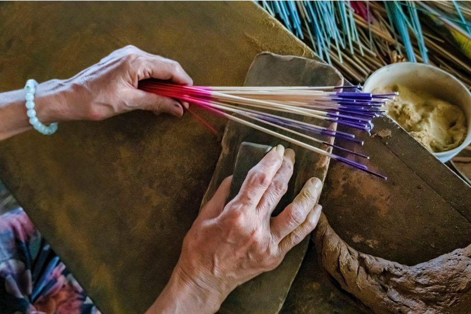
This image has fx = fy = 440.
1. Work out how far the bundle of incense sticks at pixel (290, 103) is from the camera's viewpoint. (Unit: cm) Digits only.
49.6
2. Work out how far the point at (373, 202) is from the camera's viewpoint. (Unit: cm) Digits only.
50.4
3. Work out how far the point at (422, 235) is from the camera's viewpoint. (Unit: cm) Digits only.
48.9
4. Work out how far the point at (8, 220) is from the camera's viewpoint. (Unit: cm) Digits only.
66.7
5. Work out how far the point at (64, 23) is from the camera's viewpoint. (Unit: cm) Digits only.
66.8
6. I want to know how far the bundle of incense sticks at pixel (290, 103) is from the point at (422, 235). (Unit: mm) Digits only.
210
